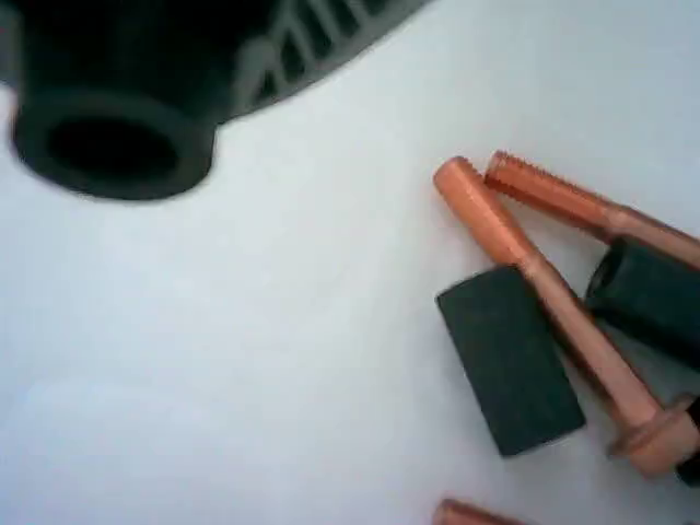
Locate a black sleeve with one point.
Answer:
(108,143)

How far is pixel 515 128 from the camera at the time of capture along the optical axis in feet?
0.680

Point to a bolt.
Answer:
[547, 284]

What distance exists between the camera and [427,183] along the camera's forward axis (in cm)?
21.1

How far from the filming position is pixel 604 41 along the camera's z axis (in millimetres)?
198

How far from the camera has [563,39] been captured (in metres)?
0.198

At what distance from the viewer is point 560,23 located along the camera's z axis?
19.7 centimetres

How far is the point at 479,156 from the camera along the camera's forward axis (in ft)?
0.688

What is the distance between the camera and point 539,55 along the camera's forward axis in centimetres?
20.0
